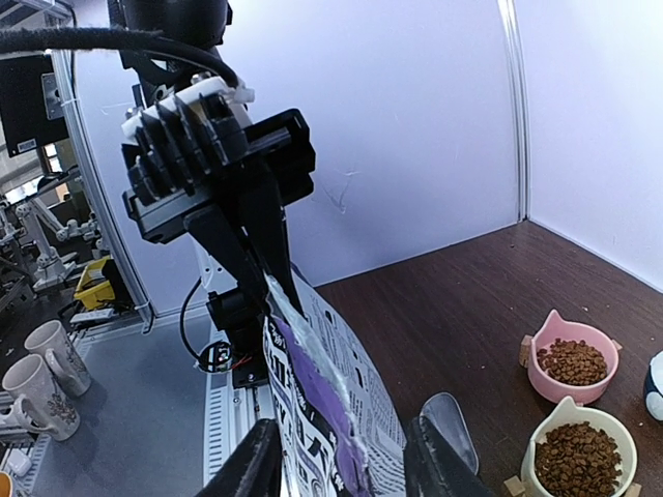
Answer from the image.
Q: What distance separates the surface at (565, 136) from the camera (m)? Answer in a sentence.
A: That's 0.672 metres.
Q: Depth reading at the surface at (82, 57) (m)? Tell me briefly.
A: Somewhere near 0.505 metres.
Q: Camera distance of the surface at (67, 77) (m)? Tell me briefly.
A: Estimated at 0.502 metres.
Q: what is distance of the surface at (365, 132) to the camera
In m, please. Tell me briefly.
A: Estimated at 0.714 metres.
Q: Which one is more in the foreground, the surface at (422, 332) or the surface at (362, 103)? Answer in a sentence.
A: The closer one is the surface at (422, 332).
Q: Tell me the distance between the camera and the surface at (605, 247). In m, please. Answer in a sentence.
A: It's about 0.629 metres away.
